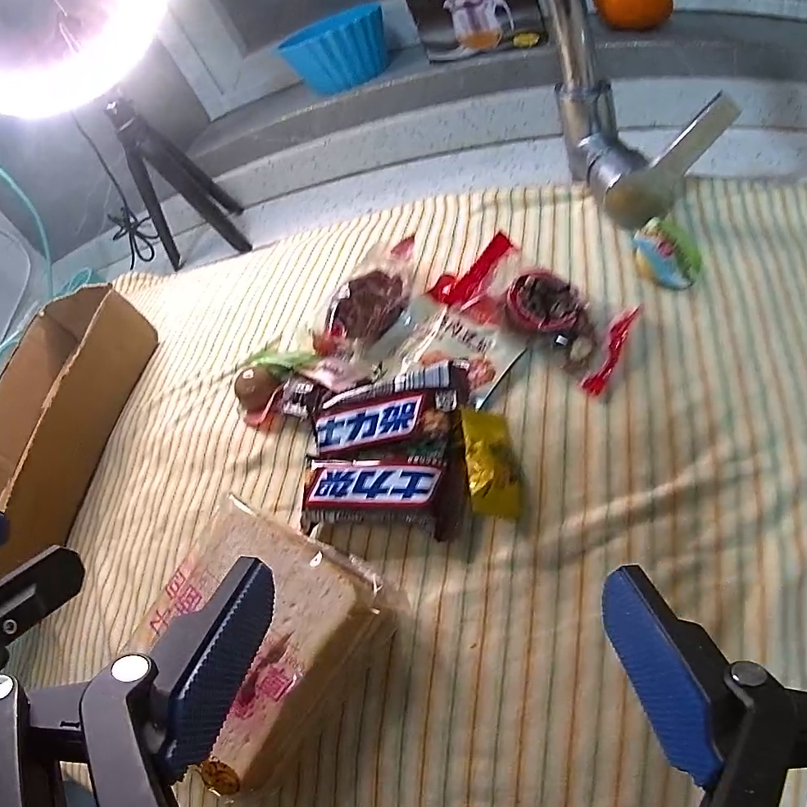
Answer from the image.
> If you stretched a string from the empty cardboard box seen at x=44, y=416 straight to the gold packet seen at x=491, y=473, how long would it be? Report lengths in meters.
0.289 m
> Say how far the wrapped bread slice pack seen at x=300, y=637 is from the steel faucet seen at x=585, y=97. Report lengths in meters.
0.311 m
